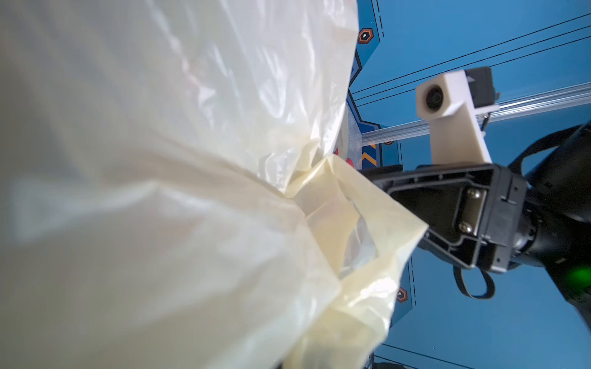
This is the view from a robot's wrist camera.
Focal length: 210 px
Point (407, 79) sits 69.8 cm from the camera.
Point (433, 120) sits 18.2 cm from the camera.
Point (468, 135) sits 16.0 cm from the camera.
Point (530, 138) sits 68.6 cm from the camera.
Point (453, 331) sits 62.7 cm from the camera.
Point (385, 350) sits 69.8 cm from the camera.
